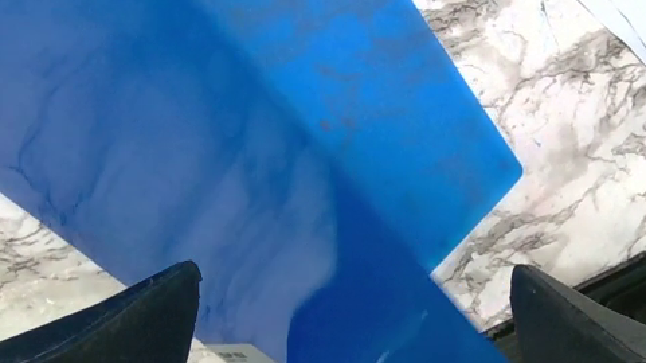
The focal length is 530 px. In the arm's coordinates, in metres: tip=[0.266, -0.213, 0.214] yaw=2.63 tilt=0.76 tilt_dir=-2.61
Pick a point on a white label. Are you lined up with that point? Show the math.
White label: pixel (243, 356)
Spot straight below the gripper: (225, 169)
Error right in the picture ≈ 0.003 m
Error up in the picture ≈ -0.127 m
Picture right, in the arm's axes = (cos(yaw), sin(yaw)) = (cos(2.63), sin(2.63)) = (-0.872, 0.490)
Picture up, in the arm's axes = (-sin(yaw), cos(yaw)) = (-0.490, -0.872)
Move = error right × picture right + error up × picture up = 0.003 × (-0.872, 0.490) + (-0.127) × (-0.490, -0.872) = (0.060, 0.112) m
New position = tip + move = (0.266, -0.213) + (0.060, 0.112) = (0.326, -0.101) m
Length of the move = √(0.060² + 0.112²) = 0.127 m
Lined up (within 0.02 m)? 0.127 ≥ 0.02, so no
